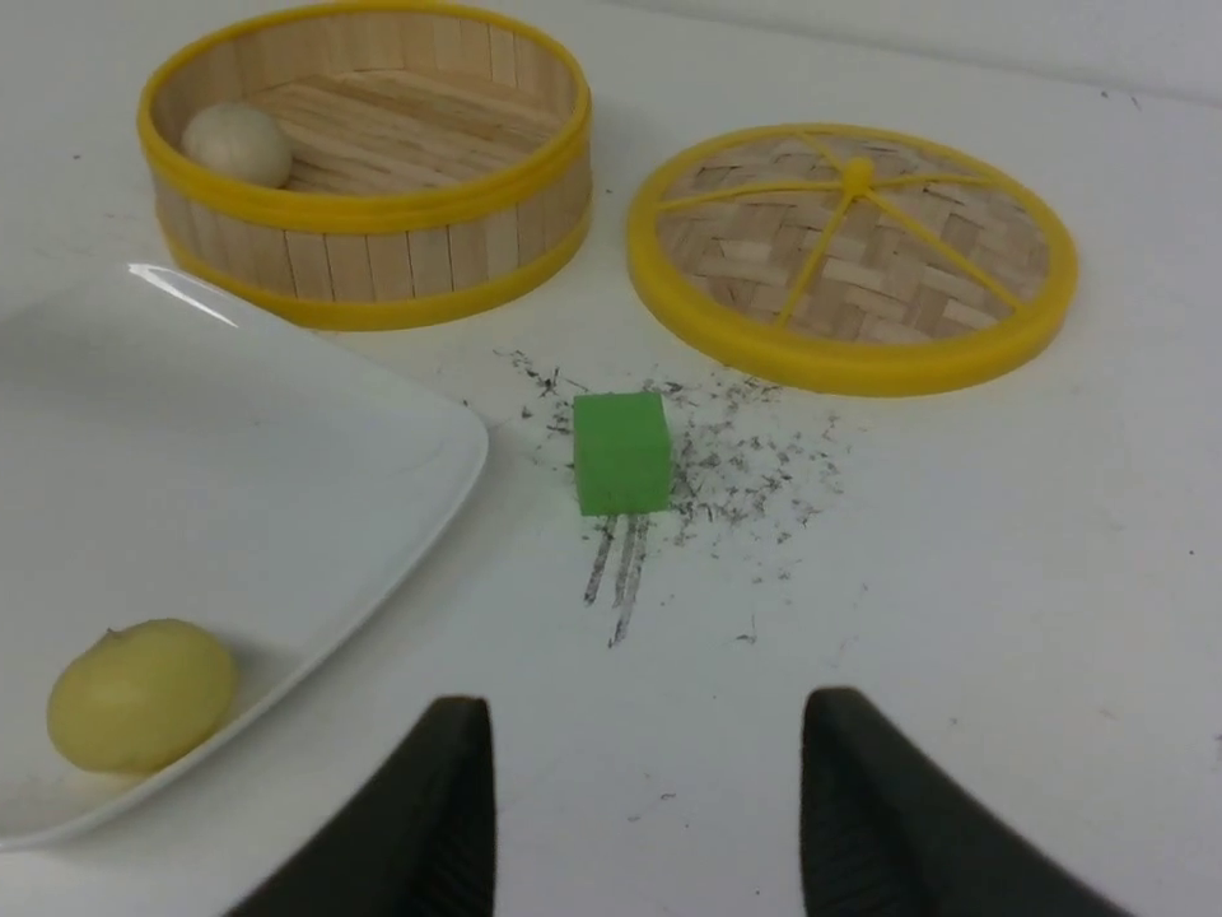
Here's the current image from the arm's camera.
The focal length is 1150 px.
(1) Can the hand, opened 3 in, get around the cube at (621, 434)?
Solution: yes
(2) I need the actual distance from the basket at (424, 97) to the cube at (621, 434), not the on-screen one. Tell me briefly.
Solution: About 12 in apart.
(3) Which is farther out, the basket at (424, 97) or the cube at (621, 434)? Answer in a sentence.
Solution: The basket is the more distant one.
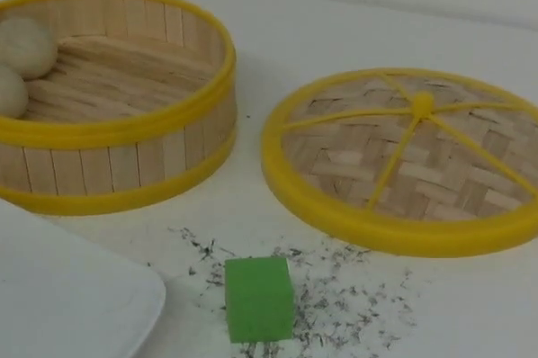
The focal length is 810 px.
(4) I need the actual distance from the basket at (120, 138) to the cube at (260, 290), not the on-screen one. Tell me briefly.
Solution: About 6 in apart.
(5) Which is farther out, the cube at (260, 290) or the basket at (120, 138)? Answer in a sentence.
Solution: The basket is the more distant one.
